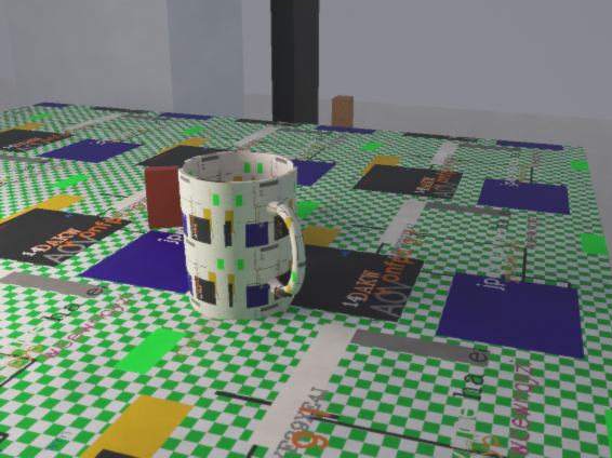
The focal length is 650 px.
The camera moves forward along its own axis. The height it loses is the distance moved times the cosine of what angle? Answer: 69 degrees
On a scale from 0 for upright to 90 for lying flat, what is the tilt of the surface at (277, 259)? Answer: 2 degrees
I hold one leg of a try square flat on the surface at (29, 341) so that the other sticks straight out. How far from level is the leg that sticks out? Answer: 90 degrees
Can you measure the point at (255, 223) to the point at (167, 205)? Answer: 25 centimeters
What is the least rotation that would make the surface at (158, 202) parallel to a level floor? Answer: 90 degrees
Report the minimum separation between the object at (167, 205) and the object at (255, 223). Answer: 14 centimeters
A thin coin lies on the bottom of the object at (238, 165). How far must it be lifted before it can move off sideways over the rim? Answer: 11 centimeters
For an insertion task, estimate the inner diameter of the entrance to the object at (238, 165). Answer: 9 centimeters
